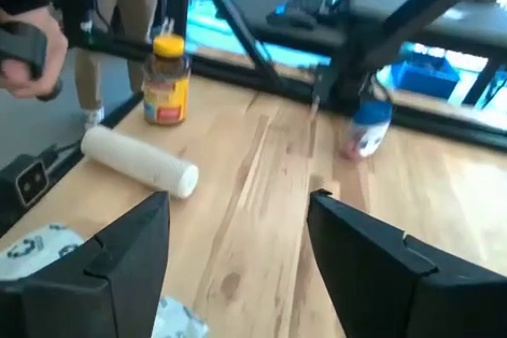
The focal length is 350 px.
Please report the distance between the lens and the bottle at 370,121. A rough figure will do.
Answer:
Somewhere near 52 centimeters.
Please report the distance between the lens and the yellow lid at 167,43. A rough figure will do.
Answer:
Somewhere near 53 centimeters.
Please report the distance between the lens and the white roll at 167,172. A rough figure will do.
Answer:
Somewhere near 43 centimeters.
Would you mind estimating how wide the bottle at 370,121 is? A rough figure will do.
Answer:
Roughly 6 centimeters.
